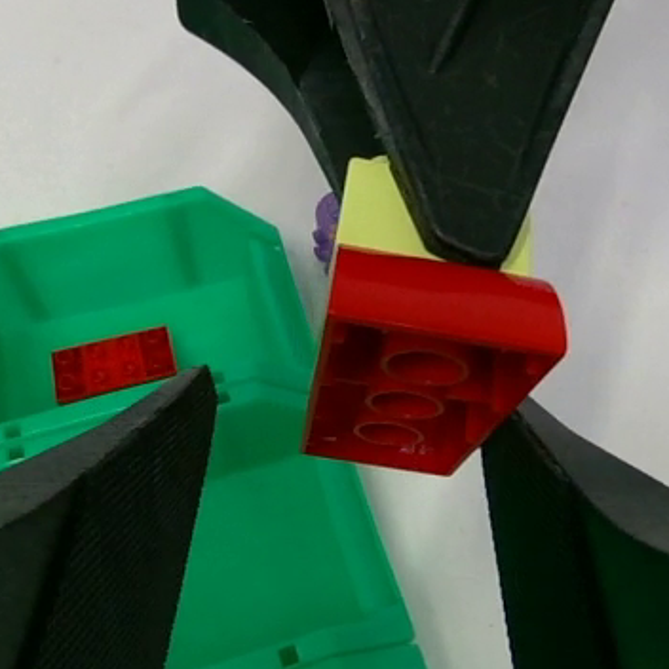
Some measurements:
Tapping the red lego near column 436, row 348 on its right edge sends it which way, toward the centre or away from the centre of the image?
Toward the centre.
Suppose the image is a map with north at the top. Is the red lego near column 436, row 348 north of the pale yellow-green lego near column 377, row 221?
No.
With y growing downward, would a filter keeping objects whose y is greater than the y of the pale yellow-green lego near column 377, row 221 keep the red lego near column 436, row 348?
Yes.
